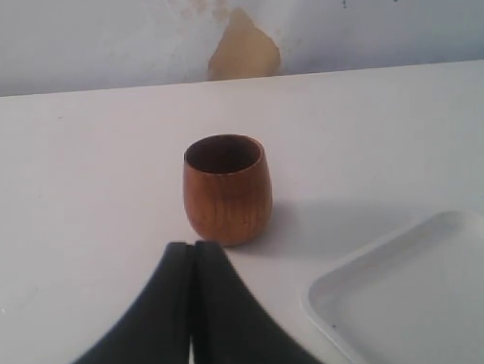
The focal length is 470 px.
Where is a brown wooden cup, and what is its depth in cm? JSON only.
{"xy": [227, 186], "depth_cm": 35.9}
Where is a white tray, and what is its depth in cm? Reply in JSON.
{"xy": [417, 308], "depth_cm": 32.0}
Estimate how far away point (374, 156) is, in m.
0.492
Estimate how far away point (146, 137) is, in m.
0.591
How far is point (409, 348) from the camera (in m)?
0.296
